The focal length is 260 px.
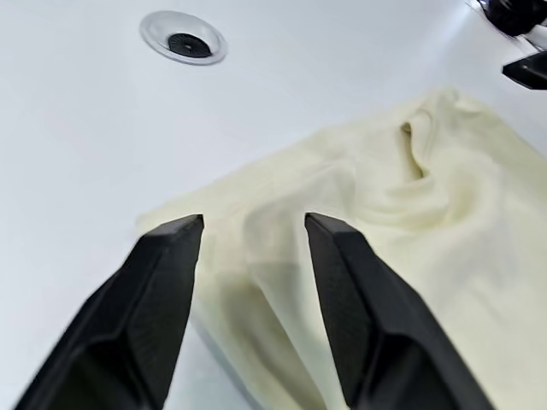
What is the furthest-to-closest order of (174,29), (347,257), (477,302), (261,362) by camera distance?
(174,29) > (477,302) > (261,362) > (347,257)

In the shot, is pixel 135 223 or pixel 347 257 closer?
pixel 347 257

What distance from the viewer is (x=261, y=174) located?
0.171m

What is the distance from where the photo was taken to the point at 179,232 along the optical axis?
77mm

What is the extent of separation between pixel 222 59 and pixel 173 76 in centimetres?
5.2

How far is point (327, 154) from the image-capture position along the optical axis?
7.73 inches

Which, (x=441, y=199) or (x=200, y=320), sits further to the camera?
(x=441, y=199)

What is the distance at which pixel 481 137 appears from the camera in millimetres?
276

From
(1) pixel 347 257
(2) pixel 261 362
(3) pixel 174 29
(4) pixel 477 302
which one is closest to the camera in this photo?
(1) pixel 347 257

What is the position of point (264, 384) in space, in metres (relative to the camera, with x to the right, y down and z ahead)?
(-0.004, 0.074, 0.114)

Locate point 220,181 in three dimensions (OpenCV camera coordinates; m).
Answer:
(-0.034, -0.022, 0.163)

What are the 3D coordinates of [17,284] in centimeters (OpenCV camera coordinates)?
(-11.4, 3.1, 11.3)

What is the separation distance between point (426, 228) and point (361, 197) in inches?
2.08

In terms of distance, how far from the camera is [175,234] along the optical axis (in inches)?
2.95

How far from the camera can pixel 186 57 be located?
21.8 cm

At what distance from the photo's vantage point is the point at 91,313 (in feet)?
0.187

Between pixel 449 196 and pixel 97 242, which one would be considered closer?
pixel 97 242

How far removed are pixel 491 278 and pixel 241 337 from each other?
0.176 m

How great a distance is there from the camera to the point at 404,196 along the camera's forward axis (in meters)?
0.197

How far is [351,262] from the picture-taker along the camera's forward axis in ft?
0.209

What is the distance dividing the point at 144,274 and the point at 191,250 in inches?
1.02

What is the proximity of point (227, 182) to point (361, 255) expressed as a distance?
114 mm

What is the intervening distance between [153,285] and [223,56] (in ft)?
0.773
